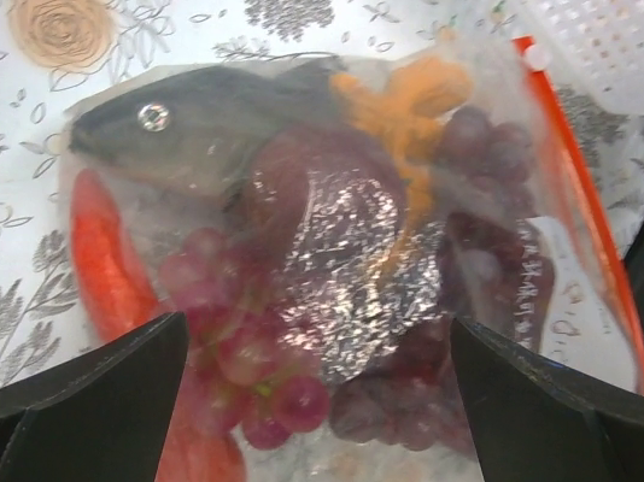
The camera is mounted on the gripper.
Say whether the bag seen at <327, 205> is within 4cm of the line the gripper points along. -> Yes.
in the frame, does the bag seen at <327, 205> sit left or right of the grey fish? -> Right.
